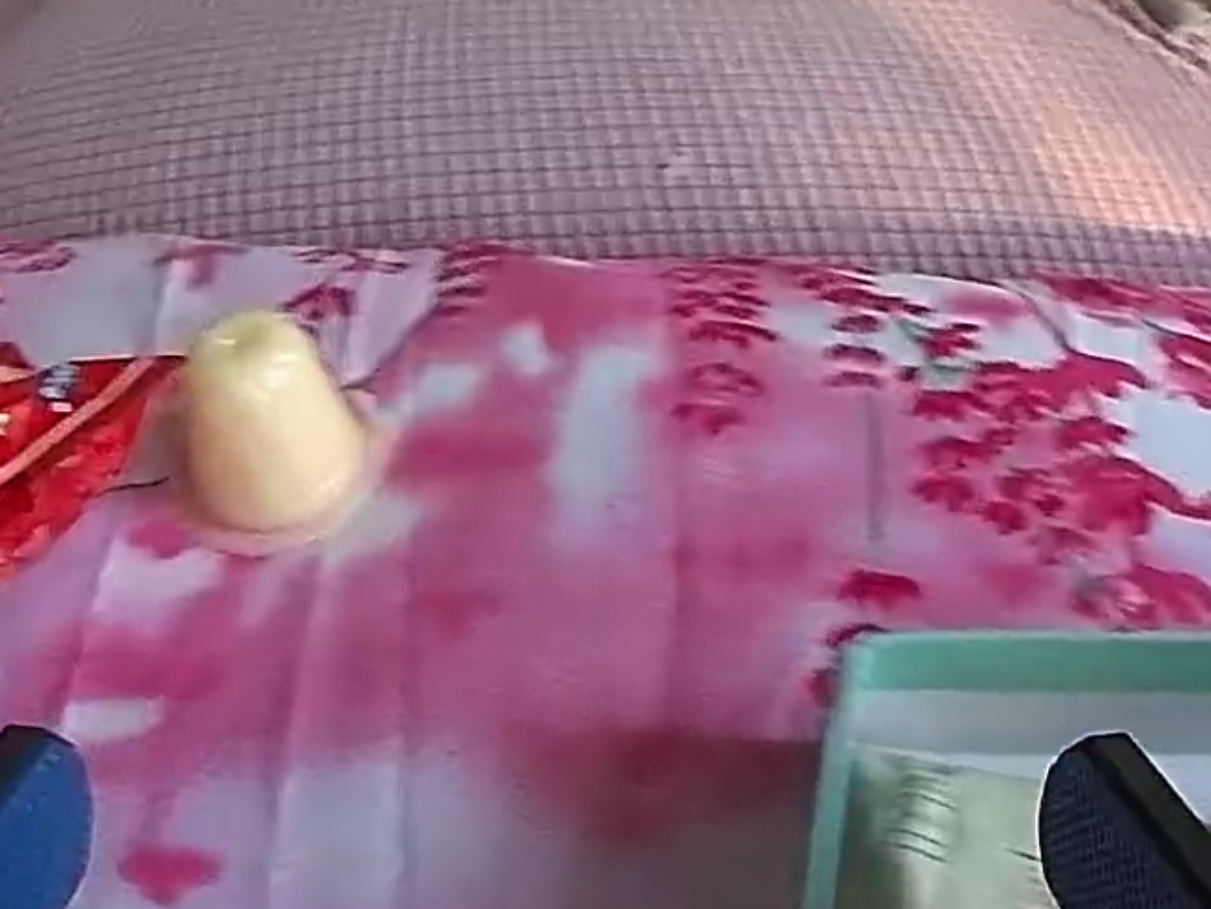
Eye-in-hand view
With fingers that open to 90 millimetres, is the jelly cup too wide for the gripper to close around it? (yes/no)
No.

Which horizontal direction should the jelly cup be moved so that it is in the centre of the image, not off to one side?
Right.

